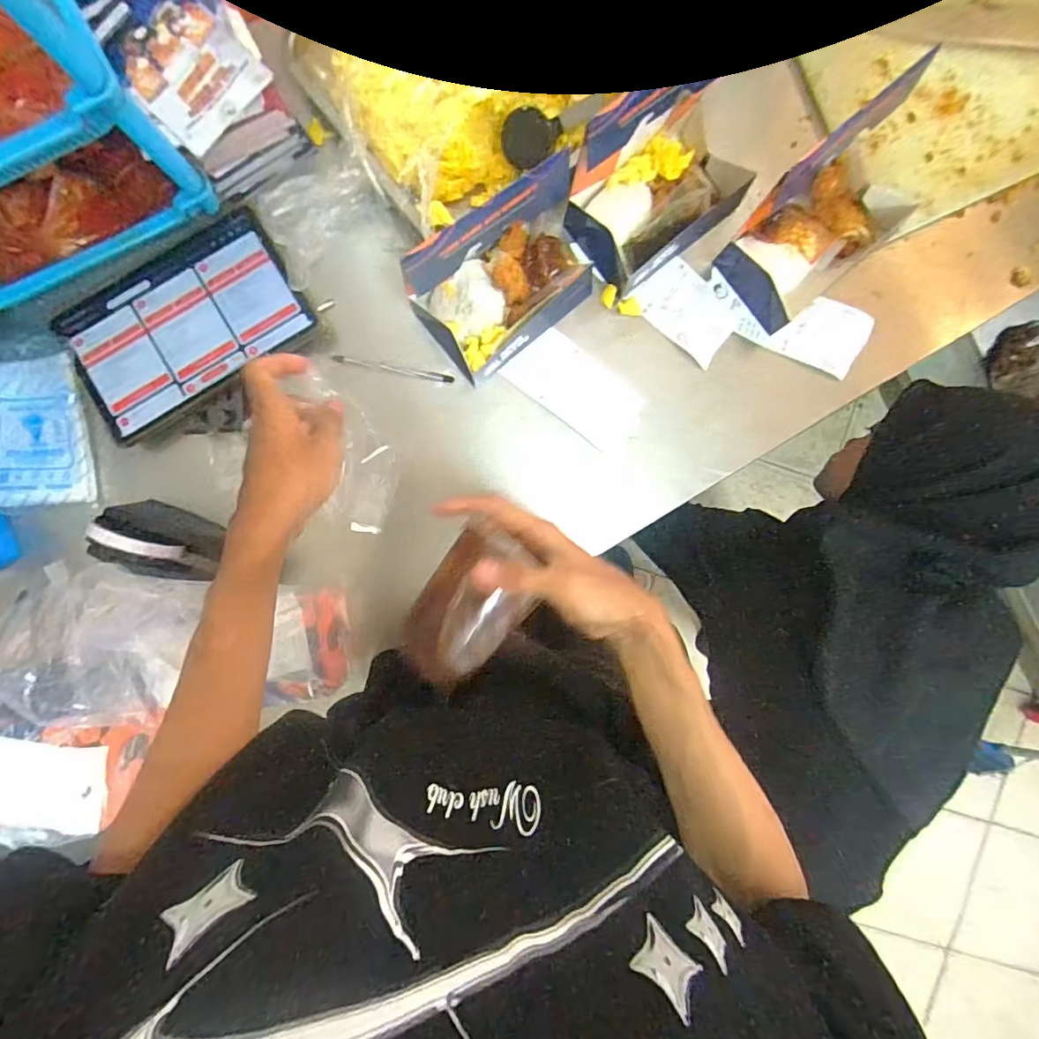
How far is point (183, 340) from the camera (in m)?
0.548
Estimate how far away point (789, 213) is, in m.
0.477
